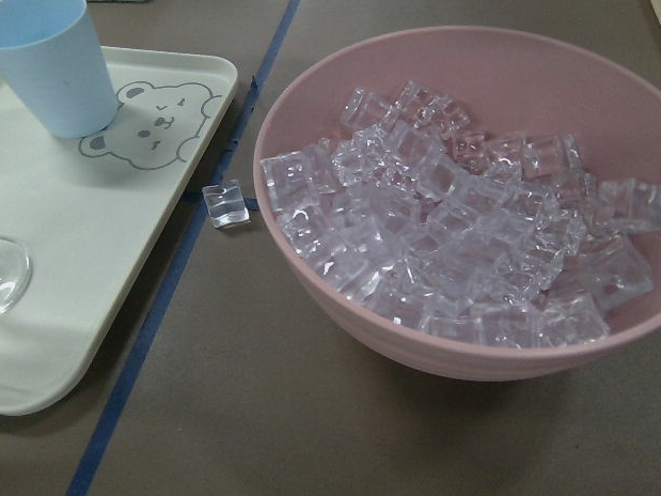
Give me the depth of the surface at (x=203, y=398). Report lengths in mm. Use a full sentence. Answer: The distance between the camera and the surface at (x=203, y=398) comes out to 257 mm.
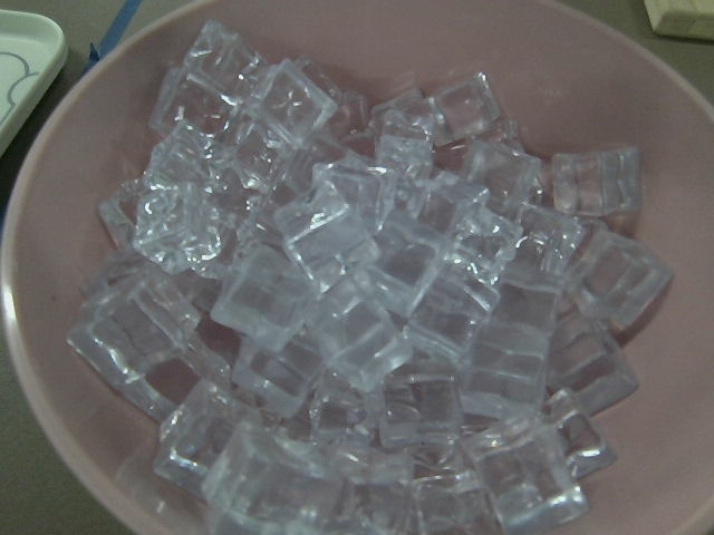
Give me the depth of the surface at (x=314, y=48). Report lengths in mm. Use a full sentence. Answer: The distance between the camera and the surface at (x=314, y=48) comes out to 199 mm.
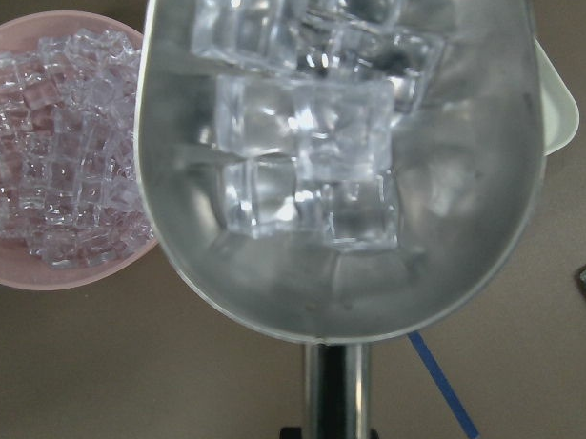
Give me the depth of the surface at (x=89, y=189). Report lengths in mm. Use a full sentence. Answer: The distance between the camera and the surface at (x=89, y=189) comes out to 330 mm.
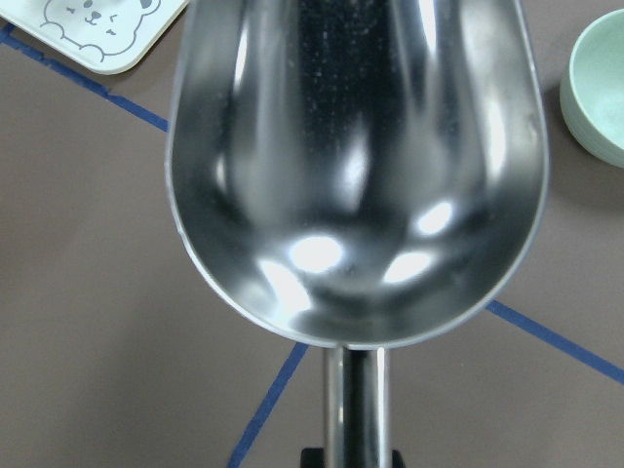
Give me the depth of the surface at (x=519, y=292). Report lengths in mm. Use a full sentence. Answer: The distance between the camera and the surface at (x=519, y=292) comes out to 350 mm.
